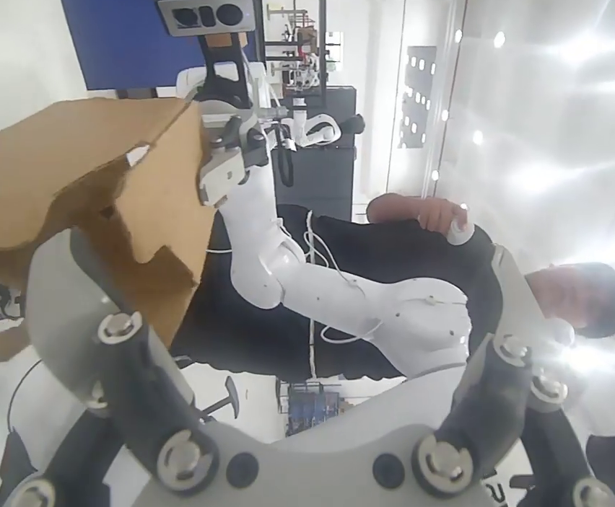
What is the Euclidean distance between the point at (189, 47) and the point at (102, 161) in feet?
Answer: 1.9
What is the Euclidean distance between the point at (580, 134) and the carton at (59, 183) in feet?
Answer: 19.2
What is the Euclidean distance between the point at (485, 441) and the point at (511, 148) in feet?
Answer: 21.4
